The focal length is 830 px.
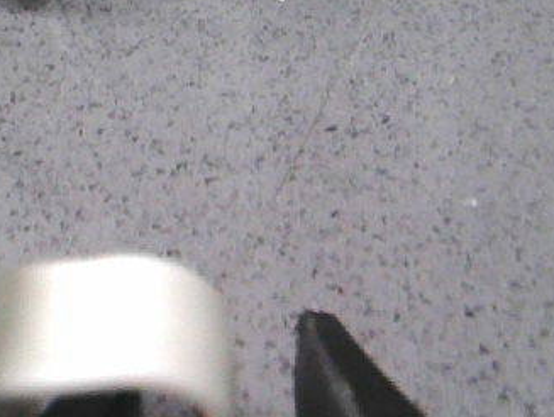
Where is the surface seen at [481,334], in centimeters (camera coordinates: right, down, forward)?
(4.4, 2.7, 18.5)

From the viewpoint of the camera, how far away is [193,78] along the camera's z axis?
26.8cm

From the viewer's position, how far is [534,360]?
0.592 ft

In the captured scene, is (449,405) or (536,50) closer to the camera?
(449,405)

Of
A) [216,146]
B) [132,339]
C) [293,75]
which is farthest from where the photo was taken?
[293,75]

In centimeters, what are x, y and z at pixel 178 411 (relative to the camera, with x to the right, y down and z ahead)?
(-2.0, 4.0, 16.7)

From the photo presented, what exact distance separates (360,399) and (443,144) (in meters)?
0.153

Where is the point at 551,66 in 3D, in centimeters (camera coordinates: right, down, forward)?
(8.4, -4.4, 26.1)

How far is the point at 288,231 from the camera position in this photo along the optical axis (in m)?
0.212

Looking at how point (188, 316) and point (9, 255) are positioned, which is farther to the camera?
point (9, 255)

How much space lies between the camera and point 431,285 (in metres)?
0.197

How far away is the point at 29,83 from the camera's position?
0.893 feet

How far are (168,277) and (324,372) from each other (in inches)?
0.95

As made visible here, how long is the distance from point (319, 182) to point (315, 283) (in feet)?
0.123

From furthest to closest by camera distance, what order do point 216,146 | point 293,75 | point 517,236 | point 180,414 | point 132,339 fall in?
1. point 293,75
2. point 216,146
3. point 517,236
4. point 180,414
5. point 132,339

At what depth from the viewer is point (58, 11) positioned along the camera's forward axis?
311 mm

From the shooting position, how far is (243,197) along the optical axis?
22.3 centimetres

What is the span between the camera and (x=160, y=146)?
24.1cm

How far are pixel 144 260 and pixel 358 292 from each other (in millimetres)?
115

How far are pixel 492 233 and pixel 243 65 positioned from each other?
0.104m

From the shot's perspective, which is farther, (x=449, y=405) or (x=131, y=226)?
(x=131, y=226)

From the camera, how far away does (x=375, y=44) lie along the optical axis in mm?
276

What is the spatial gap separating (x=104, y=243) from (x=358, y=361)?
0.406 ft
